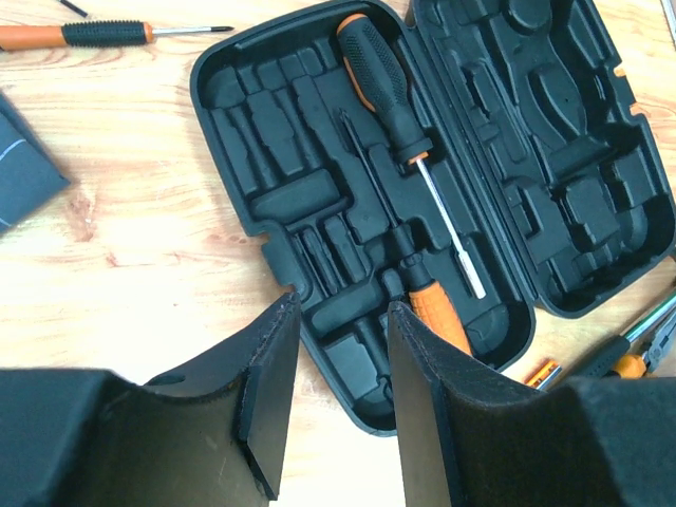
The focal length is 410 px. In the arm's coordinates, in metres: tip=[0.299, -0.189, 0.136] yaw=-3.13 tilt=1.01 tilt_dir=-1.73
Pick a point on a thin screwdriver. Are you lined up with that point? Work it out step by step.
Thin screwdriver: pixel (374, 69)
Going straight down, the gripper lands at: (294, 304)
Error right in the image ~ 0.038 m
Error up in the image ~ 0.145 m
Image right, in the arm's axes = (cos(yaw), sin(yaw)) = (cos(-3.13), sin(-3.13)) = (-1.000, -0.012)
Image up, in the arm's axes = (-sin(yaw), cos(yaw)) = (0.012, -1.000)
Move = error right * image right + error up * image up = 0.038 * (-1.000, -0.012) + 0.145 * (0.012, -1.000) = (-0.036, -0.145) m
New position = tip + move = (0.299, -0.189) + (-0.036, -0.145) = (0.263, -0.334) m
Distance to move = sqrt((-0.036)**2 + (-0.145)**2) = 0.149 m
Lined up (within 0.02 m)? 0.149 >= 0.02, so no
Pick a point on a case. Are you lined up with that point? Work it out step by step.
Case: pixel (547, 173)
Going straight down, the gripper lands at: (294, 304)
Error right in the image ~ 0.183 m
Error up in the image ~ 0.101 m
Image right, in the arm's axes = (cos(yaw), sin(yaw)) = (cos(-3.13), sin(-3.13)) = (-1.000, -0.012)
Image up, in the arm's axes = (-sin(yaw), cos(yaw)) = (0.012, -1.000)
Move = error right * image right + error up * image up = 0.183 * (-1.000, -0.012) + 0.101 * (0.012, -1.000) = (-0.182, -0.103) m
New position = tip + move = (0.299, -0.189) + (-0.182, -0.103) = (0.117, -0.292) m
Distance to move = sqrt((-0.182)**2 + (-0.103)**2) = 0.209 m
Lined up (within 0.02 m)? 0.209 >= 0.02, so no
